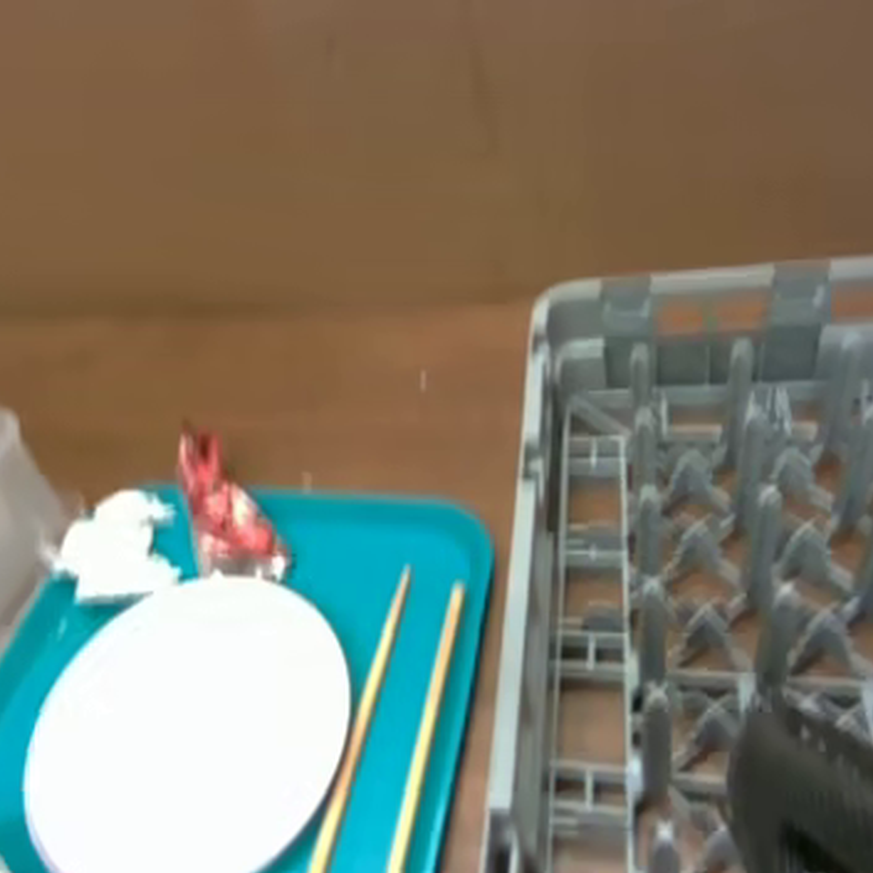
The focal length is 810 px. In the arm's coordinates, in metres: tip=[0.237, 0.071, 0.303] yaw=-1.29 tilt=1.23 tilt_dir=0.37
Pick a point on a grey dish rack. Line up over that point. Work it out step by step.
Grey dish rack: pixel (832, 498)
Spot straight below the gripper: below the image
Error right in the image ~ 0.205 m
Error up in the image ~ 0.257 m
Image right, in the arm's axes = (cos(yaw), sin(yaw)) = (cos(-1.29), sin(-1.29)) = (0.277, -0.961)
Image up, in the arm's axes = (-sin(yaw), cos(yaw)) = (0.961, 0.277)
Move = error right * image right + error up * image up = 0.205 * (0.277, -0.961) + 0.257 * (0.961, 0.277) = (0.304, -0.126) m
New position = tip + move = (0.237, 0.071) + (0.304, -0.126) = (0.541, -0.055) m
Distance to move = sqrt(0.304**2 + (-0.126)**2) = 0.329 m
Already lined up (within 0.02 m)? 0.329 >= 0.02, so no
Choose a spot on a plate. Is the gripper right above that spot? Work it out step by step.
Plate: pixel (189, 733)
Spot straight below the gripper: below the image
Error right in the image ~ -0.171 m
Error up in the image ~ 0.165 m
Image right, in the arm's axes = (cos(yaw), sin(yaw)) = (cos(-1.29), sin(-1.29)) = (0.277, -0.961)
Image up, in the arm's axes = (-sin(yaw), cos(yaw)) = (0.961, 0.277)
Move = error right * image right + error up * image up = -0.171 * (0.277, -0.961) + 0.165 * (0.961, 0.277) = (0.111, 0.210) m
New position = tip + move = (0.237, 0.071) + (0.111, 0.210) = (0.348, 0.281) m
Distance to move = sqrt(0.111**2 + 0.210**2) = 0.238 m
Lined up (within 0.02 m)? 0.238 >= 0.02, so no
